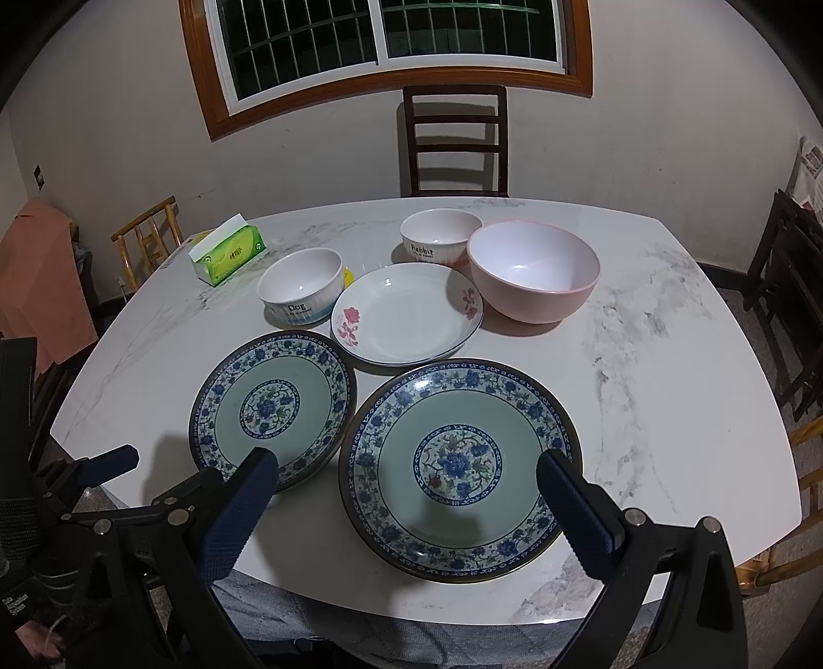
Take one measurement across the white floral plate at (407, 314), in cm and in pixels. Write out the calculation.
True size ≈ 17.0 cm
Edge pixels: (332, 314), (482, 314)
Size in the image = 482 - 332 = 150 px
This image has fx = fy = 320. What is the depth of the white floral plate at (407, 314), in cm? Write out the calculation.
Depth = focal length · true size / size in the image = 320 · 17.0 / 150 = 36.3 cm
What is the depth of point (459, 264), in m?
0.398
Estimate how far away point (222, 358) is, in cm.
37.3
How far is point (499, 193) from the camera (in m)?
0.982
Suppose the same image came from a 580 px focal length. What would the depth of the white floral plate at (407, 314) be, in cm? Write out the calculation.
Depth = focal length · true size / size in the image = 580 · 17.0 / 150 = 65.7 cm
